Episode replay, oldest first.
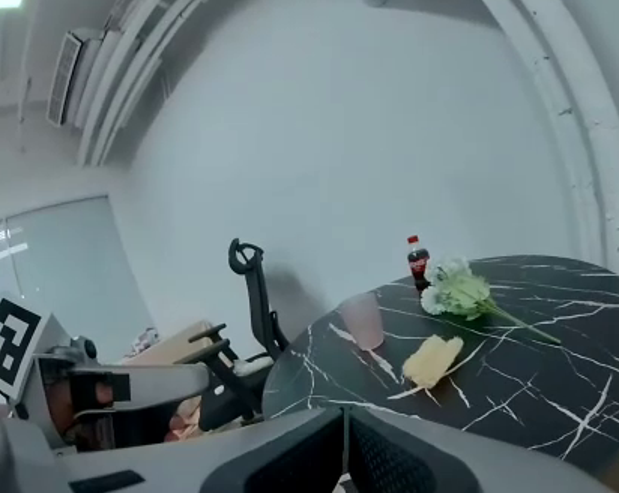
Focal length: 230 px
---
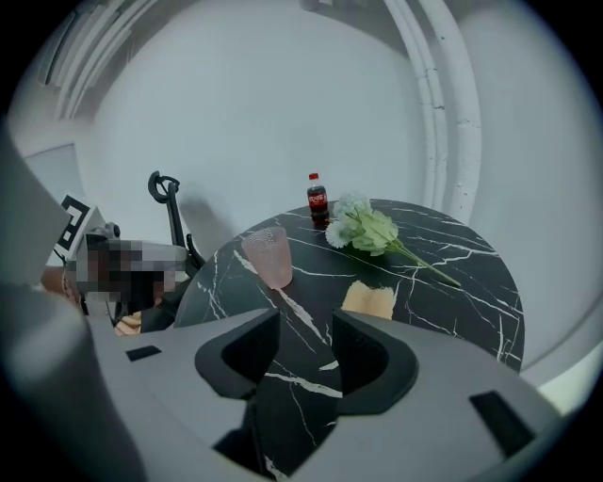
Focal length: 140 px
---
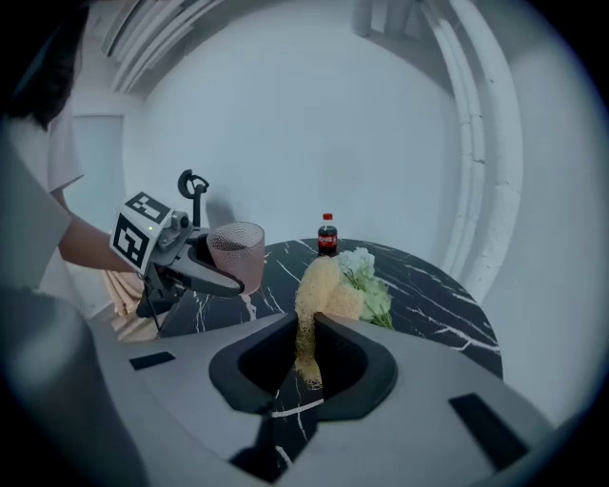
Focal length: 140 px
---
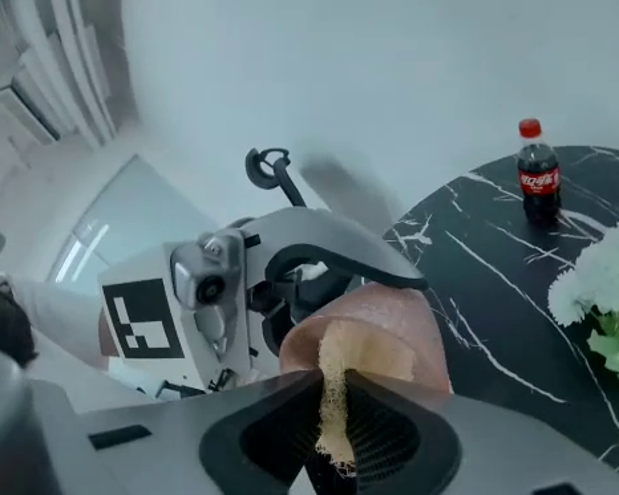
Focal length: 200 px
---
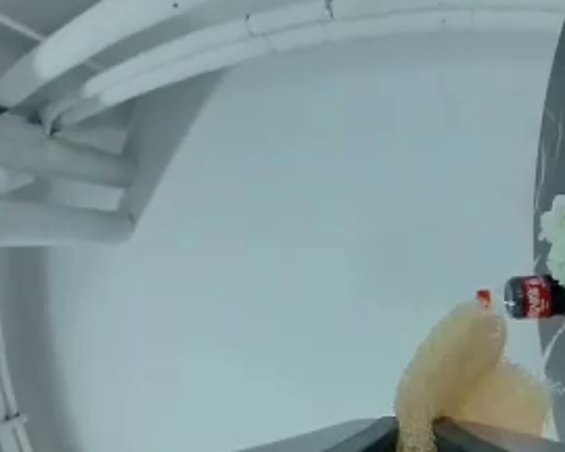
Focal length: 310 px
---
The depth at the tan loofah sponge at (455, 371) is 9.3 cm.
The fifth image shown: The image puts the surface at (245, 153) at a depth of 102.0 cm.
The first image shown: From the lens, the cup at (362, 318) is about 39.2 cm away.
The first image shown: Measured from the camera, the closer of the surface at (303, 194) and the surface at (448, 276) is the surface at (448, 276).
